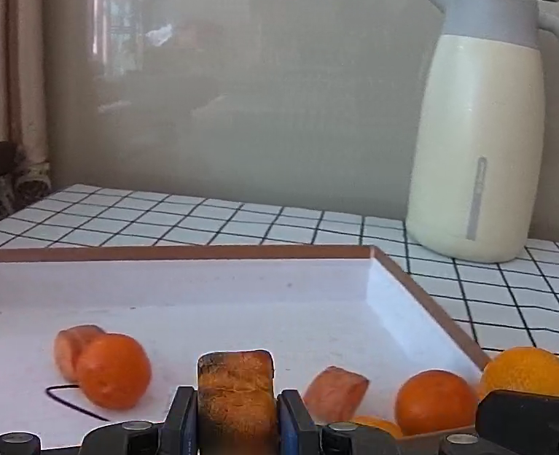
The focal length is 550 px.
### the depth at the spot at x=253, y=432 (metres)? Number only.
0.129

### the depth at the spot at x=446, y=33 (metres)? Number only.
0.496

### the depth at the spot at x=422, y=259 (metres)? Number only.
0.515

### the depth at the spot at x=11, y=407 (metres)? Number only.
0.257

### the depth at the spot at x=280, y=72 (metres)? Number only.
0.641

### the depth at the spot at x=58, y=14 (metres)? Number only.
0.668

